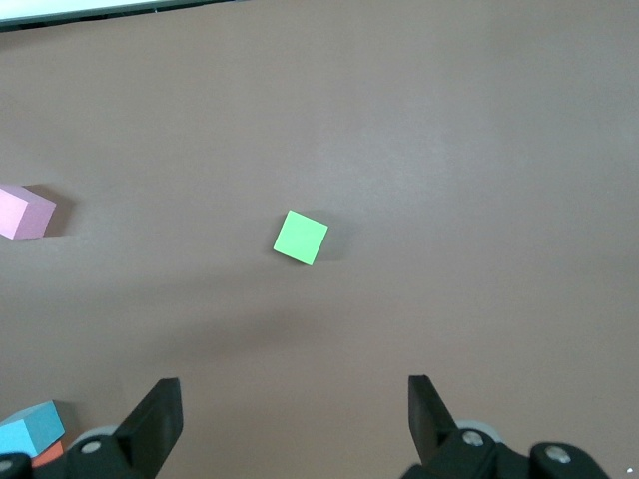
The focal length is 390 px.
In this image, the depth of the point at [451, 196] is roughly 60 cm.
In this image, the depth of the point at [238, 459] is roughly 63 cm.
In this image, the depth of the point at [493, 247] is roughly 60 cm.
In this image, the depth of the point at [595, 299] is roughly 61 cm.
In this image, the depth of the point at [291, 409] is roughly 62 cm.
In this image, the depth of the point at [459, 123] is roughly 59 cm.
